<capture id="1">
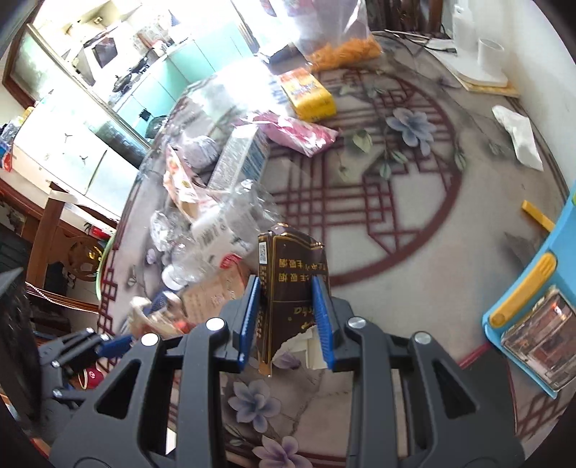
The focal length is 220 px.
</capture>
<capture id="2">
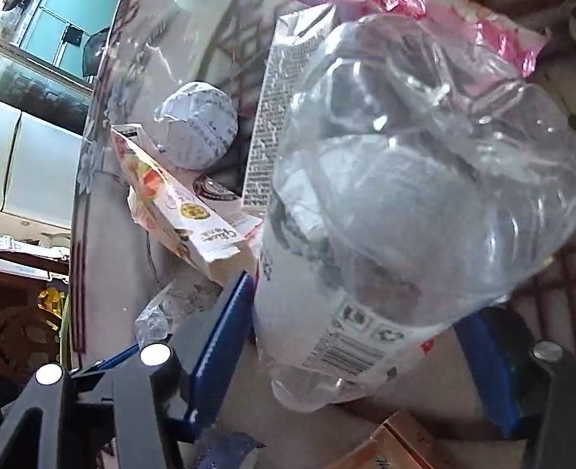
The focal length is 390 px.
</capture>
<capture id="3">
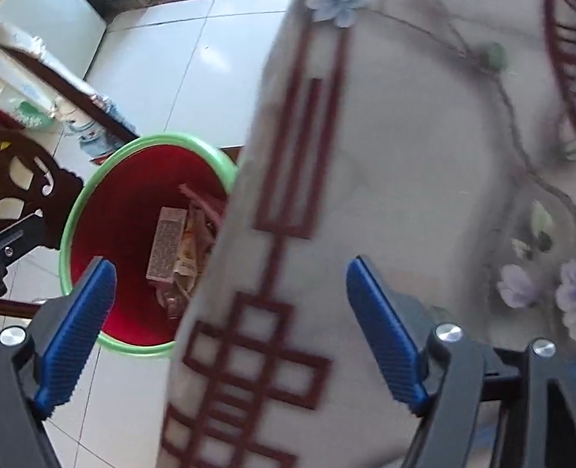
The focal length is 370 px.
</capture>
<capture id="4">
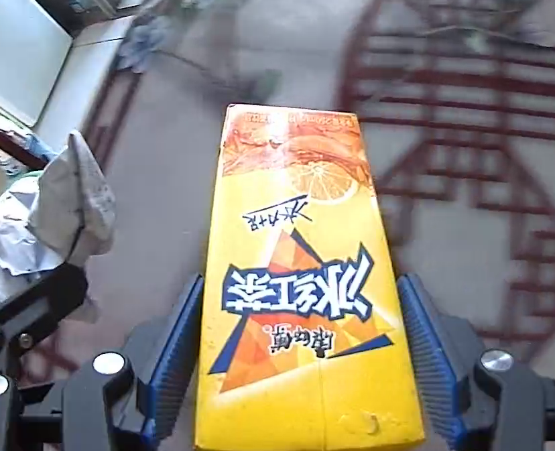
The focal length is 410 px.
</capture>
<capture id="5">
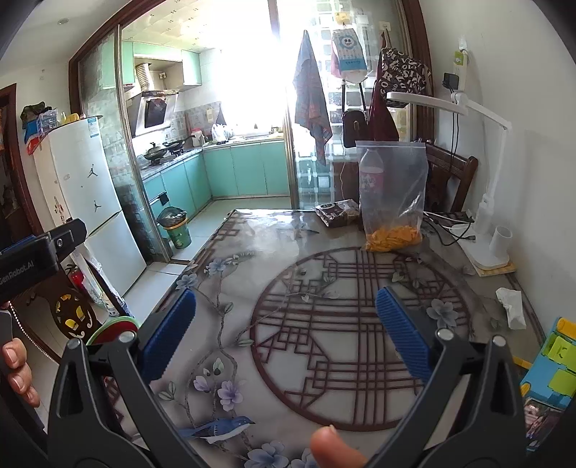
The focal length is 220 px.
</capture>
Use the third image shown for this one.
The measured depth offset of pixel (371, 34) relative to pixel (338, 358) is 4.0 centimetres.
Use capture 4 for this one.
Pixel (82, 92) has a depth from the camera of 151.9 centimetres.
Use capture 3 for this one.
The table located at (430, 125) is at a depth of 23.6 centimetres.
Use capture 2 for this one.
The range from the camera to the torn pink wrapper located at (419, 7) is 17.4 centimetres.
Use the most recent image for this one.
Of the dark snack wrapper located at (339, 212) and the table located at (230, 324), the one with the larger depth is the dark snack wrapper.
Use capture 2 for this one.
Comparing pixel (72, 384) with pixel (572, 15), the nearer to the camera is pixel (72, 384).
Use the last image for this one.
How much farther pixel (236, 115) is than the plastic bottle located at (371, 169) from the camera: 241.5 centimetres.
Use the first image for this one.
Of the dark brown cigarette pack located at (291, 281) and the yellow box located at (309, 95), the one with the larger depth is the yellow box.
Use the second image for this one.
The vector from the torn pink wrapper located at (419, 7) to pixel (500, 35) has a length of 4.8 centimetres.
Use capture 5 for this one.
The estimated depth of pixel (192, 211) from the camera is 260.4 centimetres.
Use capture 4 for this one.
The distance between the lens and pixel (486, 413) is 6.7 centimetres.
